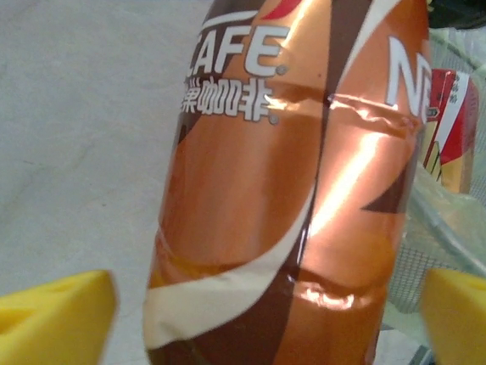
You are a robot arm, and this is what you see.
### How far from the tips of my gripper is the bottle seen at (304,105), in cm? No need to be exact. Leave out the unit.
5

